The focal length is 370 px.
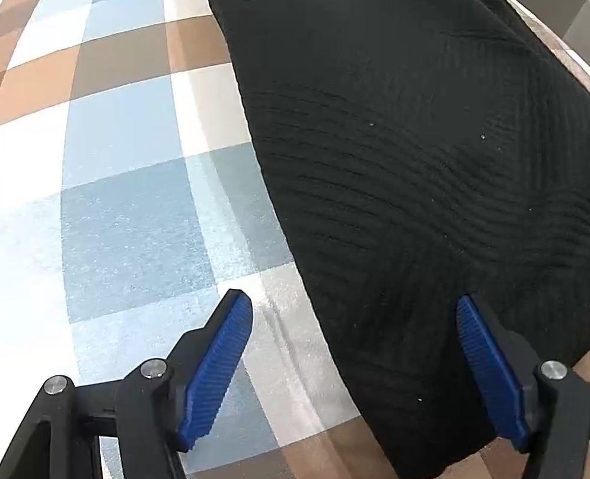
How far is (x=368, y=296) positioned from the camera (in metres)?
0.119

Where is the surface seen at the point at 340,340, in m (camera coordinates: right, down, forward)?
(0.014, 0.034, 0.119)

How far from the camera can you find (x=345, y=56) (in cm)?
15.2

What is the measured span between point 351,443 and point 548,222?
0.419ft

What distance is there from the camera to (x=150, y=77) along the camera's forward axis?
201mm

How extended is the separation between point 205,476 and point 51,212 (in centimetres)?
13.9

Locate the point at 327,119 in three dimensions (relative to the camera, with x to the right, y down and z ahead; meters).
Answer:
(0.012, -0.047, 0.138)

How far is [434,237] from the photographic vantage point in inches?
4.90

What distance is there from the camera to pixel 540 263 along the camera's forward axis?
0.129m

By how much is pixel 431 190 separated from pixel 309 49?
0.287ft

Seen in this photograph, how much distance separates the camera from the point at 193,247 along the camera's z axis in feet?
0.514

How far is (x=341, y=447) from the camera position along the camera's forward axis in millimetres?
124

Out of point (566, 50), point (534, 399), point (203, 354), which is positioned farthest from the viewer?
point (566, 50)

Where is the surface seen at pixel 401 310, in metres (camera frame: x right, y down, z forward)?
(0.035, 0.025, 0.118)

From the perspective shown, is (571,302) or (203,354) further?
(571,302)

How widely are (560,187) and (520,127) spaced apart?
0.041 metres

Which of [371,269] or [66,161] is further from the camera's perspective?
[66,161]

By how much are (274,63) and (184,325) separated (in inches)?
4.73

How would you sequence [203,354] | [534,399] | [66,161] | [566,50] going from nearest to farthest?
[534,399], [203,354], [66,161], [566,50]

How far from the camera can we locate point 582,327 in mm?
119

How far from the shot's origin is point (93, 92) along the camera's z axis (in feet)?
0.631

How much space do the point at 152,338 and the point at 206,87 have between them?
0.144 meters
